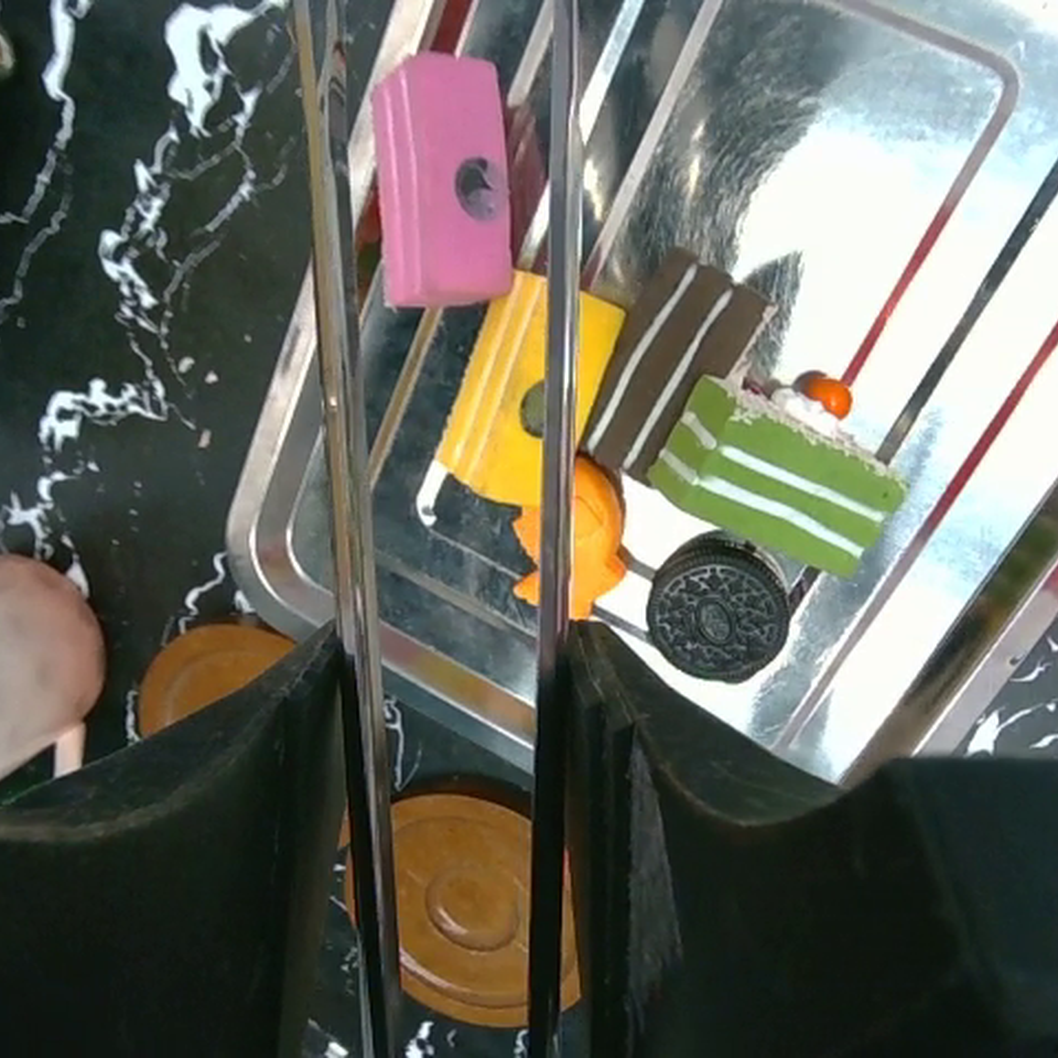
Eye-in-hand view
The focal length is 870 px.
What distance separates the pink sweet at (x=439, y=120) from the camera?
9.4in.

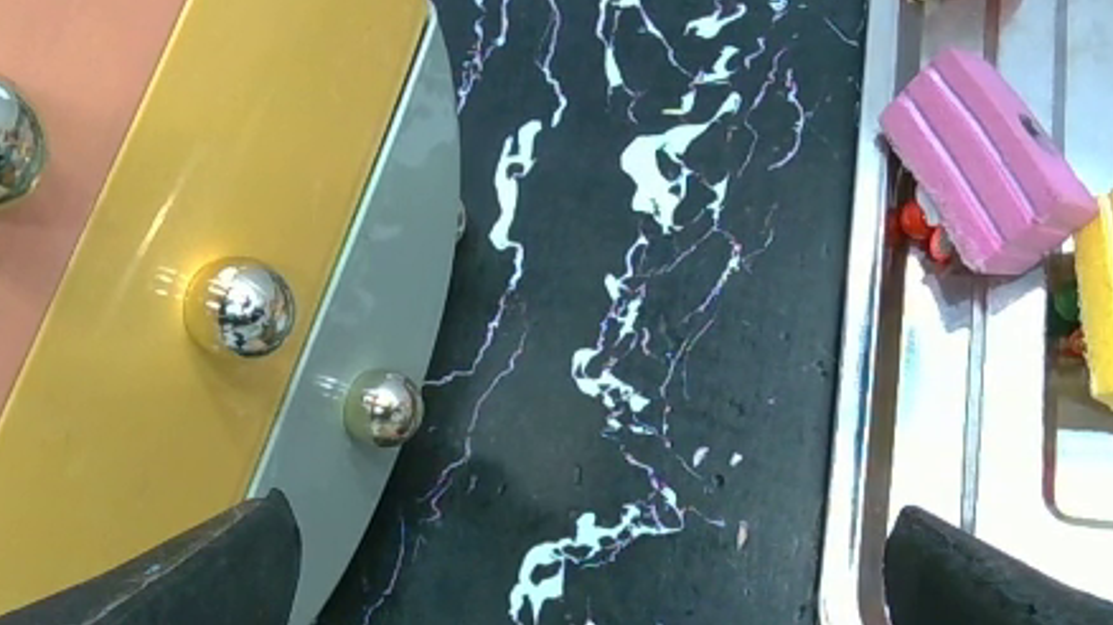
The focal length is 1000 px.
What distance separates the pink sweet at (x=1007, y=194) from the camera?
11.4in.

